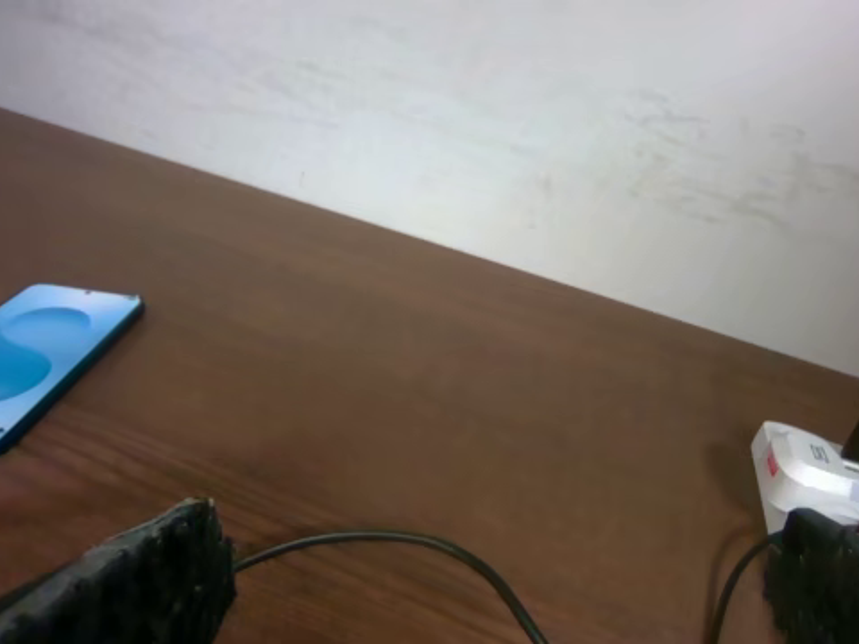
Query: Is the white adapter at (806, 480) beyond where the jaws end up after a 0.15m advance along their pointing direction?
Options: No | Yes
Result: Yes
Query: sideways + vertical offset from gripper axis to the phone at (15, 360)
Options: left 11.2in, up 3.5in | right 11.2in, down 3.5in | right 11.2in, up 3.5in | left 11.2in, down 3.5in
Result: left 11.2in, down 3.5in
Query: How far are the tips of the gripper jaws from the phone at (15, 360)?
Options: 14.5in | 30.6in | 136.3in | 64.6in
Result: 14.5in
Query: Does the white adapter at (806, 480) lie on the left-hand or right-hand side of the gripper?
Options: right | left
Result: right
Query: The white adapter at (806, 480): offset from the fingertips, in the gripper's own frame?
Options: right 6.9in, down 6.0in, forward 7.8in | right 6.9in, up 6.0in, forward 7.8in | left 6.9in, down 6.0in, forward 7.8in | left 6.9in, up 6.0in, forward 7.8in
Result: right 6.9in, down 6.0in, forward 7.8in
